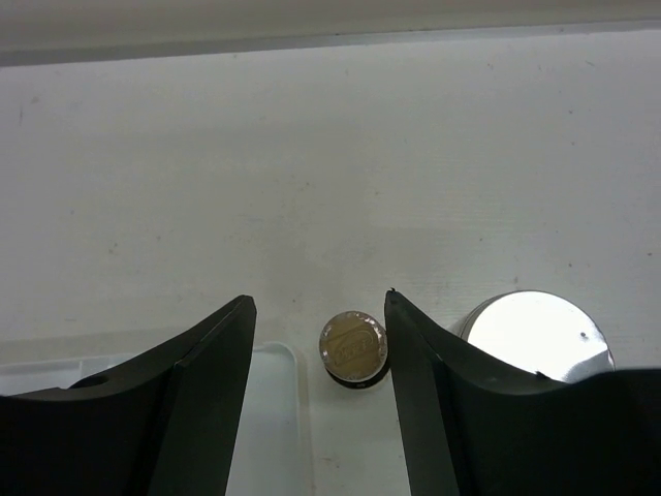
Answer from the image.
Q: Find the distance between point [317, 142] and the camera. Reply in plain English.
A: From where the picture was taken, point [317, 142] is about 37.1 cm away.
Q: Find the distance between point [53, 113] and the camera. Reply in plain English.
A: From where the picture was taken, point [53, 113] is about 41.0 cm away.
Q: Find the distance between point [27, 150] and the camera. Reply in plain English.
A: From where the picture was taken, point [27, 150] is about 39.9 cm away.
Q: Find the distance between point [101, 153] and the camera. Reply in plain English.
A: From where the picture was taken, point [101, 153] is about 38.9 cm away.
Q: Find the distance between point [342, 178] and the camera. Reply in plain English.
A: From where the picture was taken, point [342, 178] is about 35.7 cm away.
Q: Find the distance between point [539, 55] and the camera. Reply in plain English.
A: From where the picture was taken, point [539, 55] is about 37.9 cm away.
